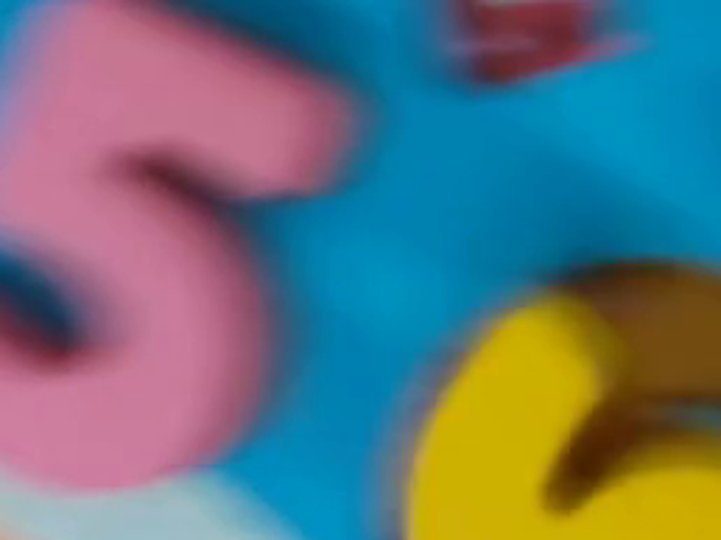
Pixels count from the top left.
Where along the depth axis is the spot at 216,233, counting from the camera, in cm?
Roughly 12.6 centimeters from the viewpoint.
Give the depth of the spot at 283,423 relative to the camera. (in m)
Depth: 0.133 meters.
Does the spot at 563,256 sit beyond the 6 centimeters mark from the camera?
Yes.
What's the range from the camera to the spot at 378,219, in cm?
Close to 12.9 centimeters.
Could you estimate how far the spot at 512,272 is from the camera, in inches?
The depth is 5.1 inches.
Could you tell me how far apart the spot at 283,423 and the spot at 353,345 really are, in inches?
About 0.3 inches, straight-line.
